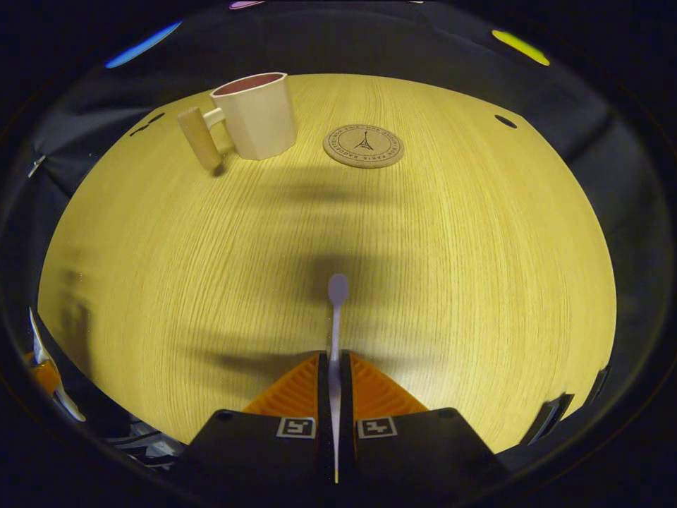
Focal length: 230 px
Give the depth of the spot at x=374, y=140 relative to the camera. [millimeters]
~230 millimeters
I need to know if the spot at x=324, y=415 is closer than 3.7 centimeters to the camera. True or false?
false
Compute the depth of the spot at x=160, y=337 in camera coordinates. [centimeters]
~14.9 centimeters
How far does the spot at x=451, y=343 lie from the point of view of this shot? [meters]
~0.143 meters
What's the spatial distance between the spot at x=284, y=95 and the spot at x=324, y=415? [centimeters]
~28.1 centimeters
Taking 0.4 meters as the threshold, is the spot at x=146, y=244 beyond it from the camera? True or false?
false
